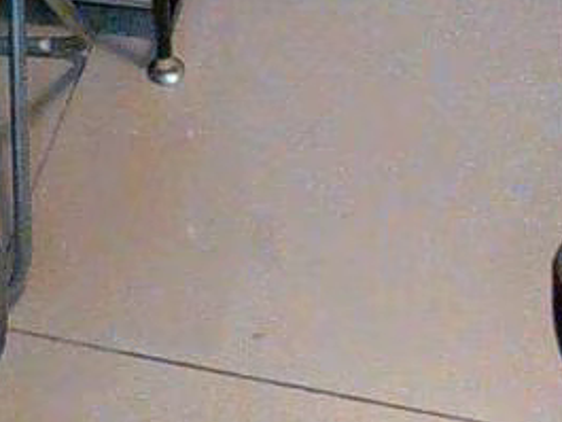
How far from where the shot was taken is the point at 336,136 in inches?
35.71

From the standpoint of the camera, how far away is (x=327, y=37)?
38.70 inches

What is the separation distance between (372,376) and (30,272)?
0.33 meters

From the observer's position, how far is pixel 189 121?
91.5 cm

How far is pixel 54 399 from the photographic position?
75.5 cm

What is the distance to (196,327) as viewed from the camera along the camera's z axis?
79.7 centimetres

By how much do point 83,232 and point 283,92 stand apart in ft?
0.87

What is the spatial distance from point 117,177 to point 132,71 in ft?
0.48

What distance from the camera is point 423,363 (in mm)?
780

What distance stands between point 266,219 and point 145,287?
13.7cm

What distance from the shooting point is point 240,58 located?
96.5cm

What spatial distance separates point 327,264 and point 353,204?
72mm

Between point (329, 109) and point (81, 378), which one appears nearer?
point (81, 378)

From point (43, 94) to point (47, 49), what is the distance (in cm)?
6.3

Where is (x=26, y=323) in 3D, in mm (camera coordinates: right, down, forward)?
(-237, 105, 790)

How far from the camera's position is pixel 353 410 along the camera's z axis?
75.6cm

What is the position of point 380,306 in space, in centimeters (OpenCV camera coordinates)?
(9.1, 8.8, 80.9)

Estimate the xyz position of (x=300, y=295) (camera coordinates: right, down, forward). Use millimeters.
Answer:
(17, 80, 815)

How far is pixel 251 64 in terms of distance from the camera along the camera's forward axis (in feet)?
3.15
